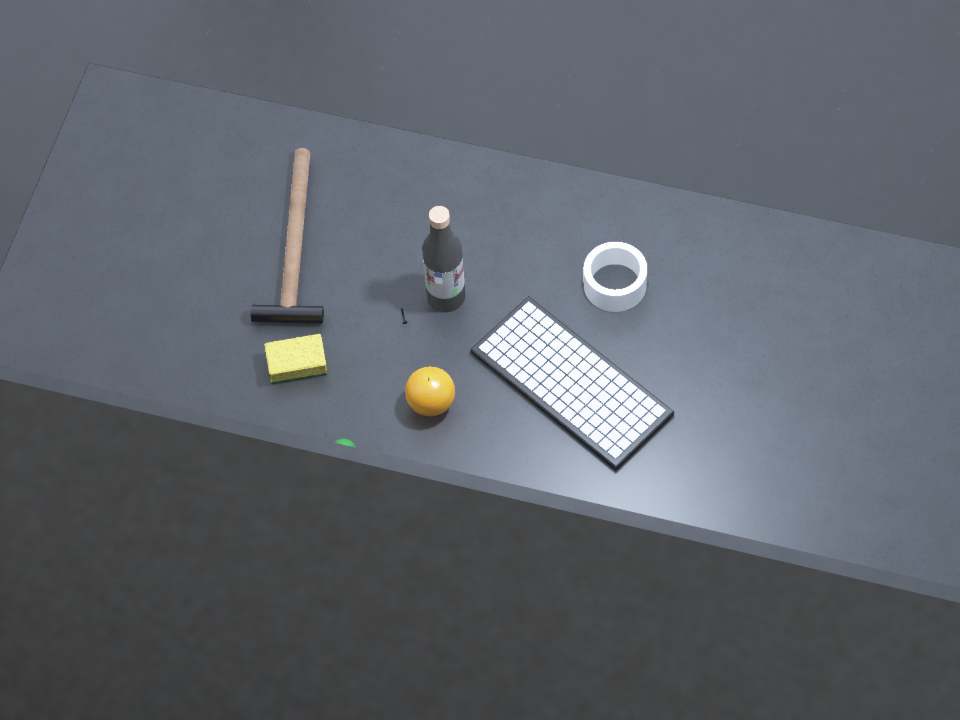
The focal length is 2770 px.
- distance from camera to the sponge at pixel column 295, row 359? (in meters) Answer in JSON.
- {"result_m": 4.20}
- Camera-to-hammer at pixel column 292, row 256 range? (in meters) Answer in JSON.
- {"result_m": 4.31}
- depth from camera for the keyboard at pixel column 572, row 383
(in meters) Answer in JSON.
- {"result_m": 4.18}
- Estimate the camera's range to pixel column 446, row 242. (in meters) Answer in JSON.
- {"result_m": 4.13}
